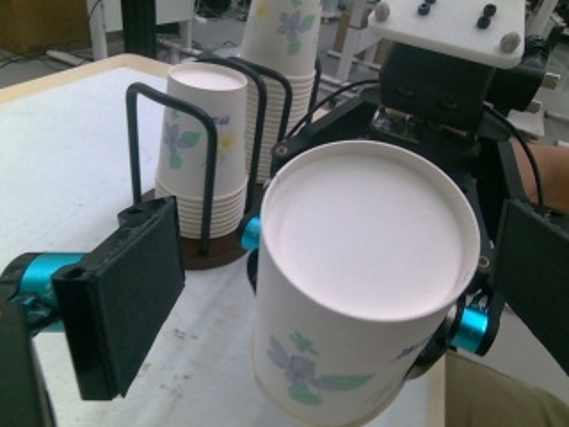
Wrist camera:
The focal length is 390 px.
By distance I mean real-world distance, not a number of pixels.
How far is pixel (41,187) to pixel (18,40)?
roughly 2.306 m
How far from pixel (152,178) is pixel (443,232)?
roughly 0.334 m
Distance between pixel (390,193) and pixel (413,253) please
roughly 0.019 m
